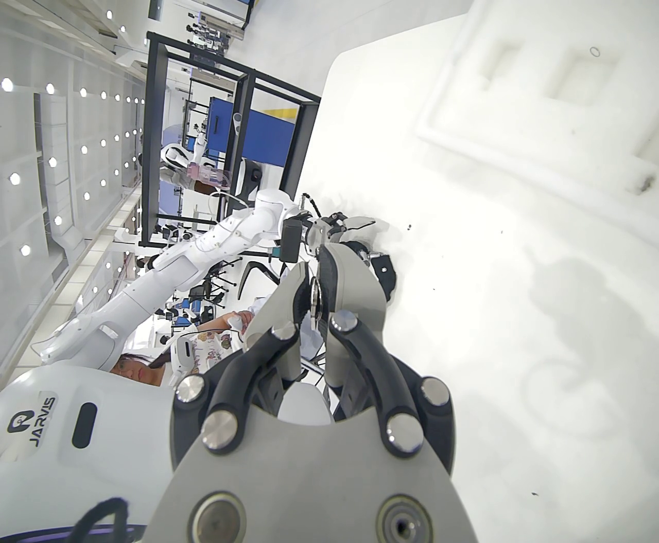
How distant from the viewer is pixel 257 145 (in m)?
2.122

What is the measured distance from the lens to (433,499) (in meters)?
0.048

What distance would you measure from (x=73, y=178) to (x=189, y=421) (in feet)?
20.759

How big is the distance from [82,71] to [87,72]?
0.137 m

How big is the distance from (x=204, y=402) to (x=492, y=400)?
33.1 centimetres

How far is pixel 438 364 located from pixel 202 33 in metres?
6.117

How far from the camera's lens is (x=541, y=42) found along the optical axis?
21.4 cm

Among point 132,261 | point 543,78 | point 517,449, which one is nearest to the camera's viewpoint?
point 543,78

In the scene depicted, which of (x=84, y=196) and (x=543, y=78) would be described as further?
(x=84, y=196)

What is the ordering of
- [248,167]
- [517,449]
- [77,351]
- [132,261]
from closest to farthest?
[517,449] < [77,351] < [248,167] < [132,261]

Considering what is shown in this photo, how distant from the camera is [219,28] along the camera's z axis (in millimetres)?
4068

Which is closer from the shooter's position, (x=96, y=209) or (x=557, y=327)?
(x=557, y=327)

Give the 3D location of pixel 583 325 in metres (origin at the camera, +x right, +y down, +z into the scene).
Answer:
(0.245, 0.057, 0.209)

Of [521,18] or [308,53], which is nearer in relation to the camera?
[521,18]

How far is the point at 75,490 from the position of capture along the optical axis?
268 mm

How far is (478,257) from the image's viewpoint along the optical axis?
0.299 meters

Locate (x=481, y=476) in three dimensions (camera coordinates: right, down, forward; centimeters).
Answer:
(19.3, 25.4, 27.2)

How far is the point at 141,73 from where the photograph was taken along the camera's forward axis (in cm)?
493.2

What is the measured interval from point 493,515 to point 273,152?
2.423 meters

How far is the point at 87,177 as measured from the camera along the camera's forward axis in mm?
4535

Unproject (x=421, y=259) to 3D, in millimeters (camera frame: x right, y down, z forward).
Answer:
(153, -6, 371)

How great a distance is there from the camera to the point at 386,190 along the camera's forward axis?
0.445 meters

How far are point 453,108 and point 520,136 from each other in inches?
3.85
